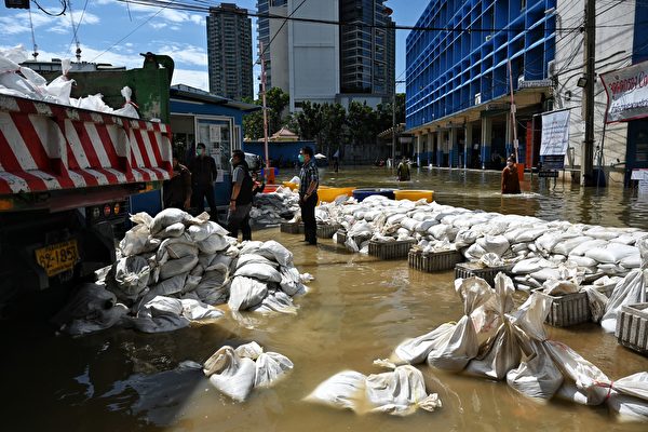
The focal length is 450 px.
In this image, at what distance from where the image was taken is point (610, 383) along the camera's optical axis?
2.42 m

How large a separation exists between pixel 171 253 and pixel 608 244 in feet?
13.4

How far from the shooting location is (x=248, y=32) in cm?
2175

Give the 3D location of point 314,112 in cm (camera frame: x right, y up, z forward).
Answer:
(-97, 1092, 4794)

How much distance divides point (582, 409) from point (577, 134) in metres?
16.5

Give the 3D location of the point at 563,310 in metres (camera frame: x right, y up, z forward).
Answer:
(1.89, -0.74, 3.57)

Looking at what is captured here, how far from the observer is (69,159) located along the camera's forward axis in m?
2.63

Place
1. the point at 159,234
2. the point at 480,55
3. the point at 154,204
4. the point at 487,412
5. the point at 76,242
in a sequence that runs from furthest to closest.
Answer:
the point at 480,55, the point at 154,204, the point at 159,234, the point at 76,242, the point at 487,412

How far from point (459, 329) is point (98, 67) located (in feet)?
13.6

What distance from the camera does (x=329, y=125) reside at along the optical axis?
49250mm

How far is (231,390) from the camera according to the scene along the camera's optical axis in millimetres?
2586

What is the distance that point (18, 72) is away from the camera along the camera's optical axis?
9.64 ft

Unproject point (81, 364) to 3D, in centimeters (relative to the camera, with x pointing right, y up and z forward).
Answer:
(-163, -100, 304)

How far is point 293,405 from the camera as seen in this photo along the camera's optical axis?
8.13ft

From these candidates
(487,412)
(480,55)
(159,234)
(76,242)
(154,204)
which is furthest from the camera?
(480,55)

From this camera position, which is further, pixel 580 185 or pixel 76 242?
pixel 580 185

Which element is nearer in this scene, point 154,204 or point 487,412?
point 487,412

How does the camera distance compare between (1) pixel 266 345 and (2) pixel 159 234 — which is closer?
(1) pixel 266 345

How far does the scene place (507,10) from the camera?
25.6 m

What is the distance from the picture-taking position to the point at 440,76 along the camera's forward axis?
39125mm

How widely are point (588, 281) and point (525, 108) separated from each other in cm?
2387

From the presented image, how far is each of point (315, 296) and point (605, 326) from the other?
2474mm

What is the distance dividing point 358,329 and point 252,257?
1.43 m
